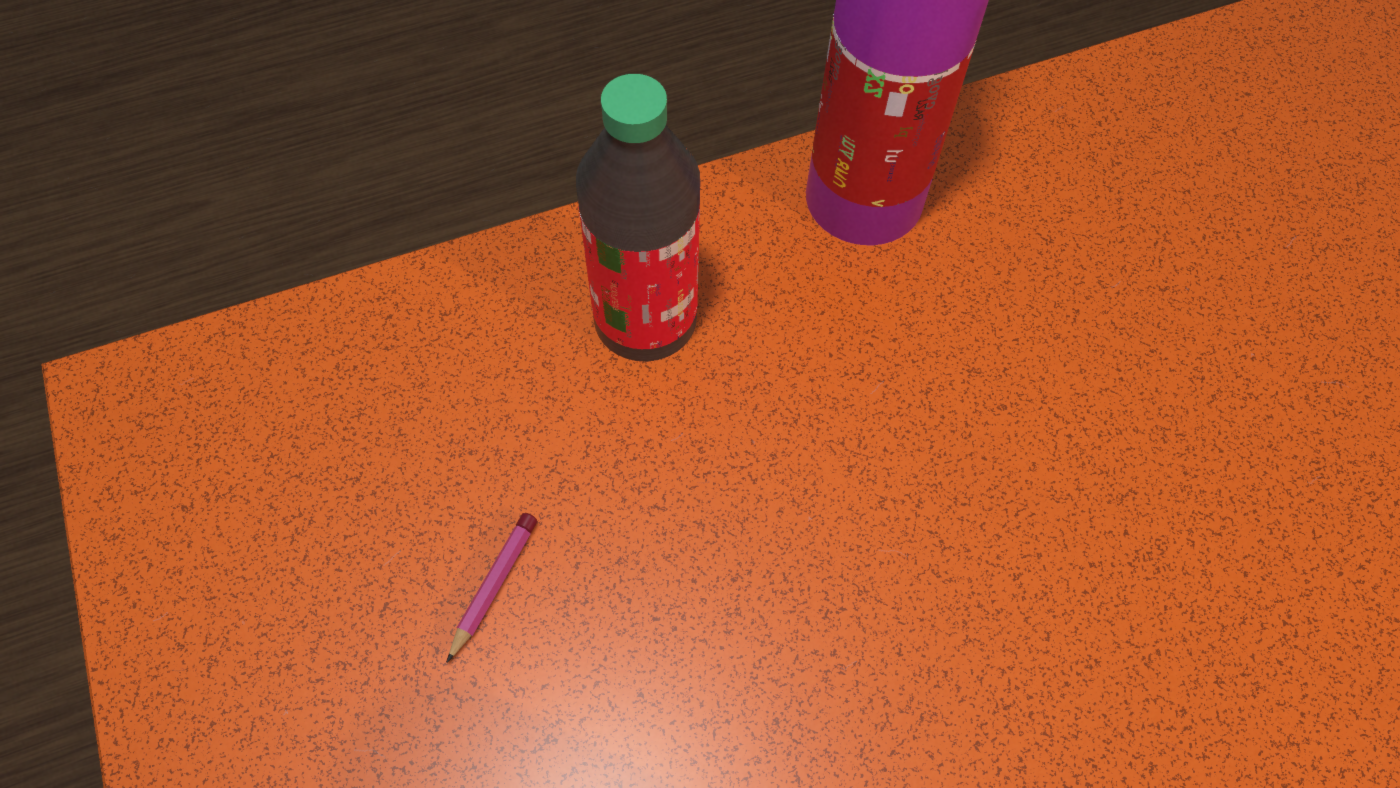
real distance the bottle at (640, 224) to the pencil at (492, 582) = 8in.
the bottle at (640, 224) physical width = 2in.
the pencil camera distance = 24in.
